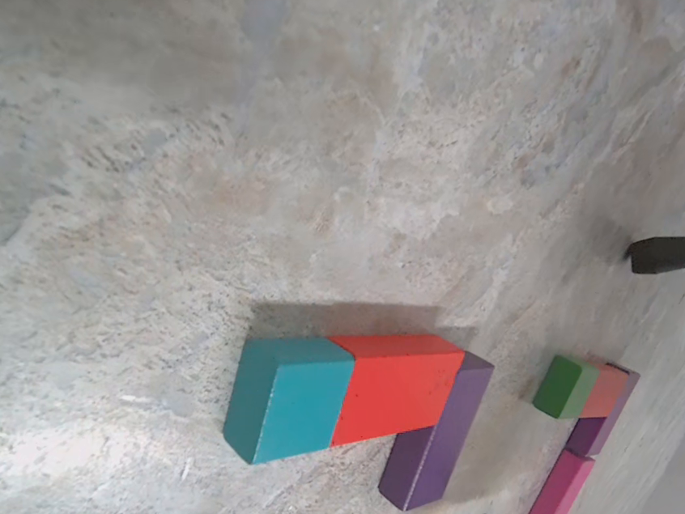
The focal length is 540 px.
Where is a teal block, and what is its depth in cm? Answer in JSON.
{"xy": [293, 375], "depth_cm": 14.1}
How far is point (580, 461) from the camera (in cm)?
35.7
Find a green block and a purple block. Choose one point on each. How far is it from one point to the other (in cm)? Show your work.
Green block: at (573, 375), depth ≈ 28.4 cm
Purple block: at (423, 460), depth ≈ 20.7 cm
Gap across the image ≈ 10.2 cm
Depth gap = 28.4 − 20.7 = 7.7 cm
Distance = √(gap across the image² + depth gap²) = √(10.2² + 7.7²) = 12.8 cm
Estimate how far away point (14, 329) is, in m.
0.106
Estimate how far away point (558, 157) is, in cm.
20.8
